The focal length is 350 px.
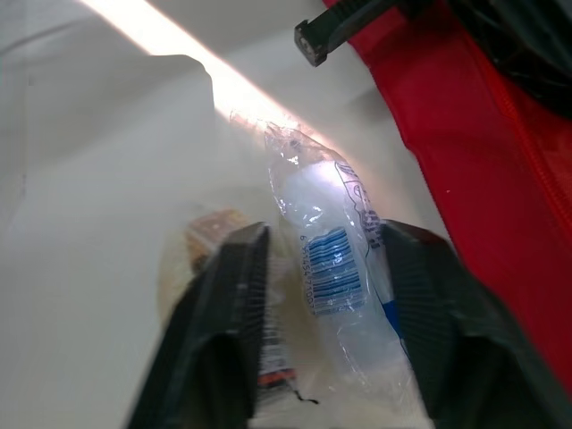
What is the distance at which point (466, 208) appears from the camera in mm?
108

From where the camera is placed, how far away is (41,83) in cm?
19.3

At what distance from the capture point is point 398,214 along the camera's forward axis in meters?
0.113

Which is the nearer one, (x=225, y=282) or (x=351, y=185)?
(x=225, y=282)

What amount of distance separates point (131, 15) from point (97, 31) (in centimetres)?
2.2

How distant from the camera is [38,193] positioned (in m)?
0.164

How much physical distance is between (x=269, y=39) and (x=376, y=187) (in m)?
0.093

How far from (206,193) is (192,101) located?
0.051 meters

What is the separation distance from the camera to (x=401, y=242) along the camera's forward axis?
0.294 feet

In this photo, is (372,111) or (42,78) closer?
(372,111)

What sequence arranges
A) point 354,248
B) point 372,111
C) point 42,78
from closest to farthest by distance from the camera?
point 354,248, point 372,111, point 42,78

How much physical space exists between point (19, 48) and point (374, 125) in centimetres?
22.3

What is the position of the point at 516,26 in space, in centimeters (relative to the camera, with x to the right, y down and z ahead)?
(5.7, -4.8, 8.6)

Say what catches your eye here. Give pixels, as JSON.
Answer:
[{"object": "clear packet", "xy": [329, 268]}]

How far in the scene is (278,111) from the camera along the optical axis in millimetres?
145

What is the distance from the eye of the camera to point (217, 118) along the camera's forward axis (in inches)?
6.00

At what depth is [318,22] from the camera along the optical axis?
0.369ft

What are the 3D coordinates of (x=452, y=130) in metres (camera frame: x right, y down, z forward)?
(0.055, -0.029, 0.116)
